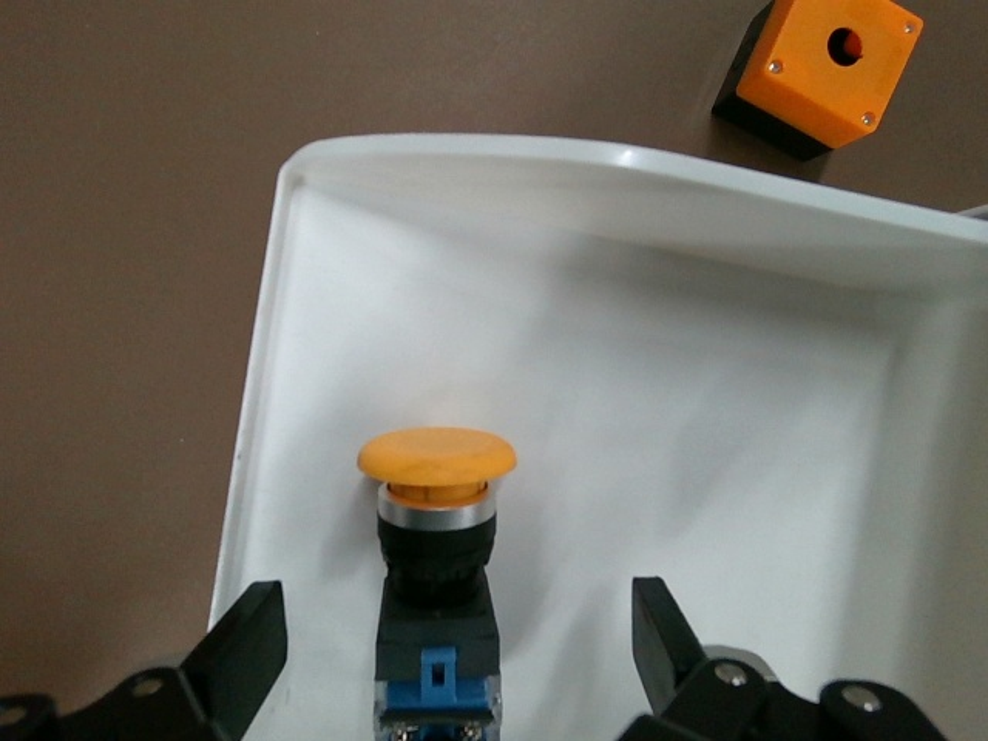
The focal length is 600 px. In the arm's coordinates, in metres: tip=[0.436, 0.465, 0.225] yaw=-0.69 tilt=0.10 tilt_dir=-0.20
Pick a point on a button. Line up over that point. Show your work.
Button: at (437, 579)
Going straight down, the gripper lands at: (458, 590)
Gap right in the picture ≈ -0.005 m
Gap up in the picture ≈ 0.011 m
Picture right, in the arm's axes = (cos(yaw), sin(yaw)) = (cos(-0.69), sin(-0.69)) = (0.771, -0.637)
Picture up, in the arm's axes = (-sin(yaw), cos(yaw)) = (0.637, 0.771)
Move = gap right × picture right + gap up × picture up = -0.005 × (0.771, -0.637) + 0.011 × (0.637, 0.771) = (0.003, 0.012) m
Goal = tip + move = (0.436, 0.465) + (0.003, 0.012) = (0.439, 0.477) m
Distance to move = √(0.003² + 0.012²) = 0.012 m
Lined up before moving (within 0.02 m)? 0.012 < 0.02, so yes
